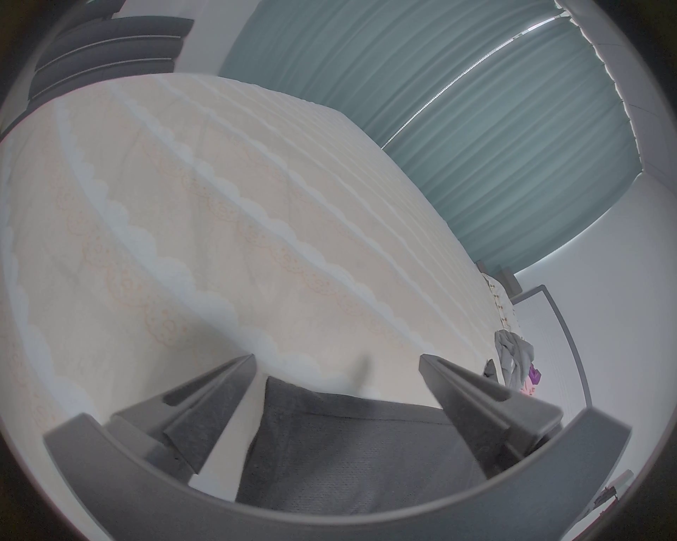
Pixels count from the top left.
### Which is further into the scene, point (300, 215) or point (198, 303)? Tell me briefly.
Comparing point (198, 303) and point (300, 215), the more distant object is point (300, 215).

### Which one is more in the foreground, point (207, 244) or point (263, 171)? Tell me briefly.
Point (207, 244) and point (263, 171) differ in depth, and the closer of them is point (207, 244).

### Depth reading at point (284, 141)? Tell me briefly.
The distance from the camera to point (284, 141) is 216 millimeters.

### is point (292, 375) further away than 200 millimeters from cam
no

